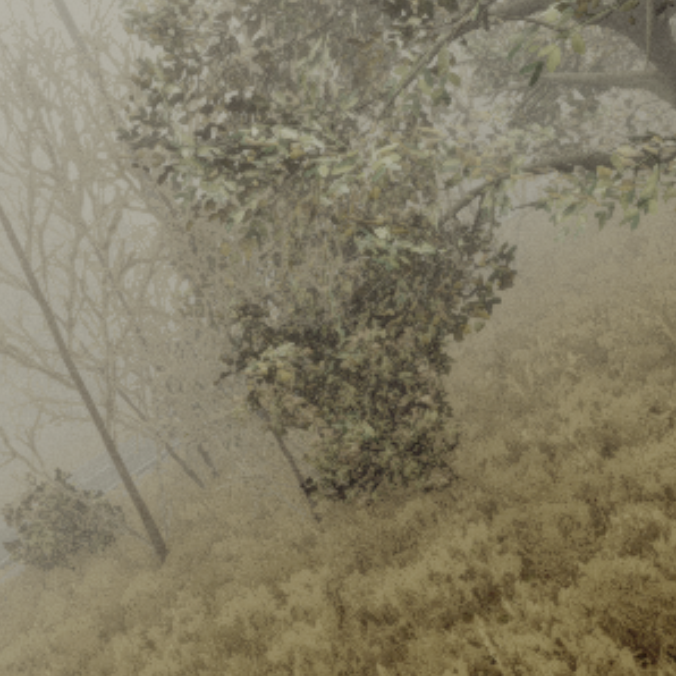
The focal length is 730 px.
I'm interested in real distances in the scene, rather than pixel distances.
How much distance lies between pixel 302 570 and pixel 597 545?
2.96 meters

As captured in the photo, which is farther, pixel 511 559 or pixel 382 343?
pixel 382 343

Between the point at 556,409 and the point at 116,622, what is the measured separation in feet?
22.5

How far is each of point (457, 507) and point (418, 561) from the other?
1.82 meters

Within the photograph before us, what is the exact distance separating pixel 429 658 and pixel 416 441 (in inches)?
126

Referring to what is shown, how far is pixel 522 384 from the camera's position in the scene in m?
11.1

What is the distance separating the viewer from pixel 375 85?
10695 millimetres

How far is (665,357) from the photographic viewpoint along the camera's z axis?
10.7 meters

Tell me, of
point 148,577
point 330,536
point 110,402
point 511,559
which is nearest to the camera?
point 511,559

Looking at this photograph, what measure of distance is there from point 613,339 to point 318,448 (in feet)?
16.3

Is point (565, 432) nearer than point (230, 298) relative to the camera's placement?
Yes

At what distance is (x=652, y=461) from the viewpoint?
748 cm

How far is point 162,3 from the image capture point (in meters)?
7.51

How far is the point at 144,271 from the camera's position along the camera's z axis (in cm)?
1370

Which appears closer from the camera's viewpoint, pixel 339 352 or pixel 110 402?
pixel 339 352

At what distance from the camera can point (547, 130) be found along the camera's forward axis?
11228 millimetres

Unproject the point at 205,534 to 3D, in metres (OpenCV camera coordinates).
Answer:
(-2.27, 3.32, 11.86)

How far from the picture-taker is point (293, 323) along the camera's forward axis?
1010 centimetres

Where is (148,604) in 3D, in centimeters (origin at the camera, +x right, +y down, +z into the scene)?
(-266, 374, 963)

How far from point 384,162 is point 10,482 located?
28352 mm

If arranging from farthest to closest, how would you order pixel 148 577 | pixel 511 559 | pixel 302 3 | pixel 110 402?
pixel 110 402 > pixel 148 577 > pixel 302 3 > pixel 511 559

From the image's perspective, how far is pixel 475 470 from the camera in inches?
392

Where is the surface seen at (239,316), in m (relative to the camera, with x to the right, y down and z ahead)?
(-1.22, -0.24, 8.55)
